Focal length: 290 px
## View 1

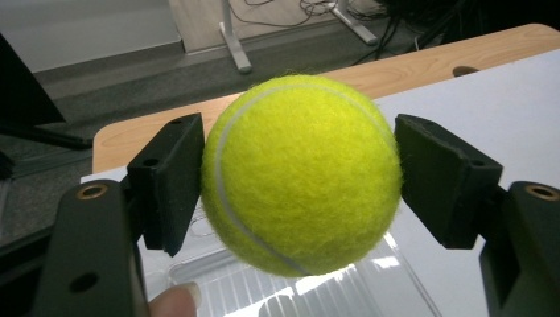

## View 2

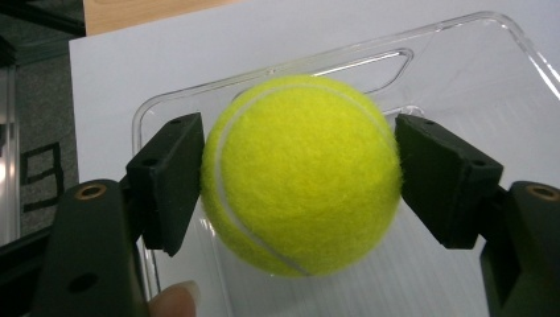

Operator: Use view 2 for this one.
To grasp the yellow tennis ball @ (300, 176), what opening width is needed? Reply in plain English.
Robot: 67 millimeters or so.
